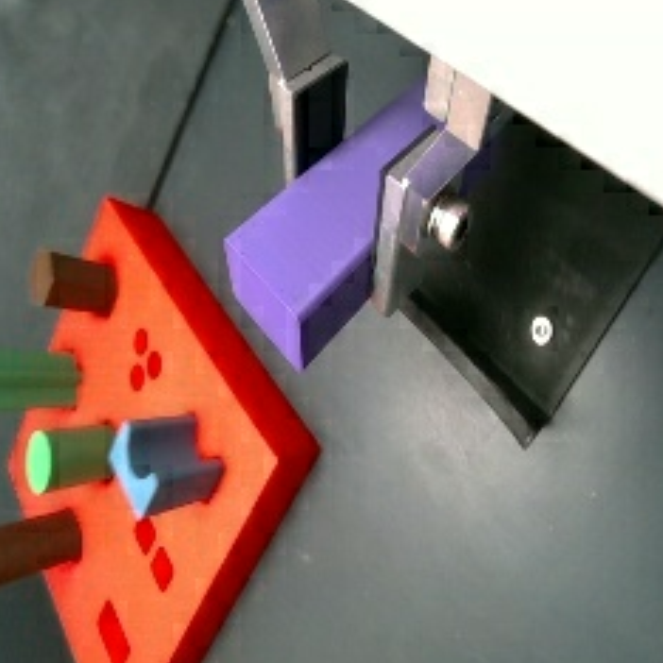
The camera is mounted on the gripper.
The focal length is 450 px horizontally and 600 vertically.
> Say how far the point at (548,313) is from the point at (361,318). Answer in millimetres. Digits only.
111
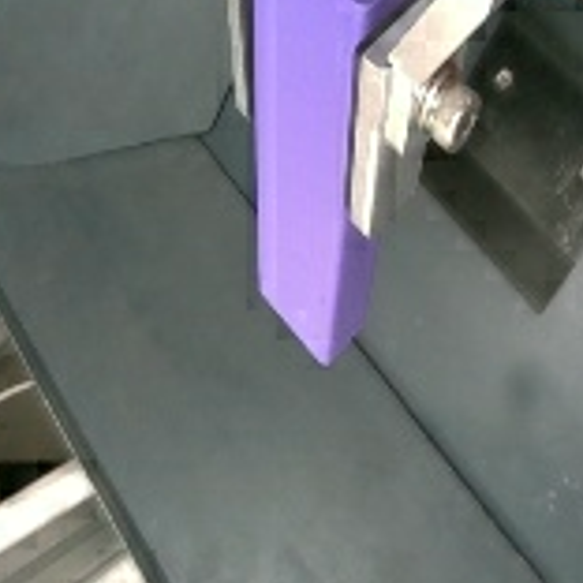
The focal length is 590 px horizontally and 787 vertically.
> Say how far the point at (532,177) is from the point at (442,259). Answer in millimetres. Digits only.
81
